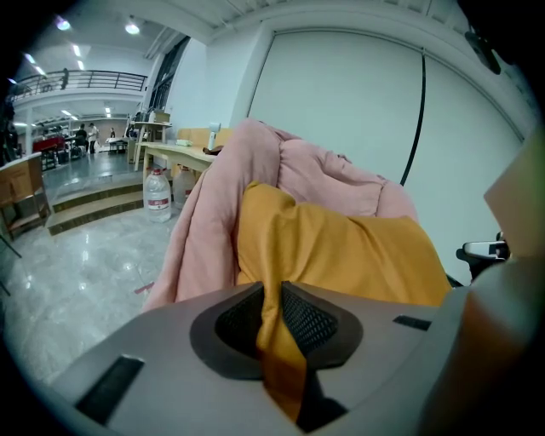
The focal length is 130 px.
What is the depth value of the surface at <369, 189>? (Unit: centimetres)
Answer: 33.7 centimetres
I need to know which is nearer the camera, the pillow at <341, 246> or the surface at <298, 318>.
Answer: the surface at <298, 318>
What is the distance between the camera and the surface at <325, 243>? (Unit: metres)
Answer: 0.138 metres
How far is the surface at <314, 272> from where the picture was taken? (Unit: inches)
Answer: 4.9 inches
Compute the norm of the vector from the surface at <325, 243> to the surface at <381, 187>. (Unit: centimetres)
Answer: 42.9 centimetres
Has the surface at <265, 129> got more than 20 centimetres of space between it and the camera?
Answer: yes
